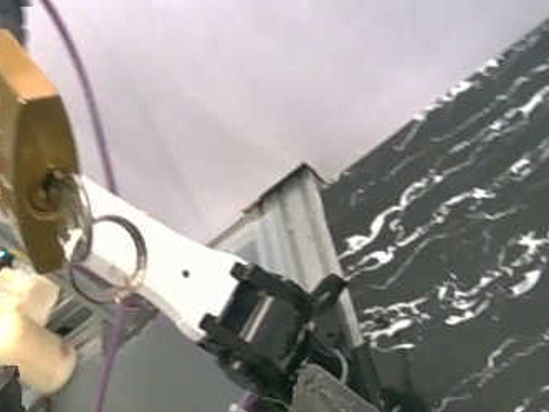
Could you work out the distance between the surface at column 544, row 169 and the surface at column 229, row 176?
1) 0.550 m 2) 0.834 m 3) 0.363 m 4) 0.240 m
3
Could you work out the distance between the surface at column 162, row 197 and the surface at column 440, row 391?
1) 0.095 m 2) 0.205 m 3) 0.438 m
3
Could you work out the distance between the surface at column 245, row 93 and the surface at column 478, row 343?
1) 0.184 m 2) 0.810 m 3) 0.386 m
3
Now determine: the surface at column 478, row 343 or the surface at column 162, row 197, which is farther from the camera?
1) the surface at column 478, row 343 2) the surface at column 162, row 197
2
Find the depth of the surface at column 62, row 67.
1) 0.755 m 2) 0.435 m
1
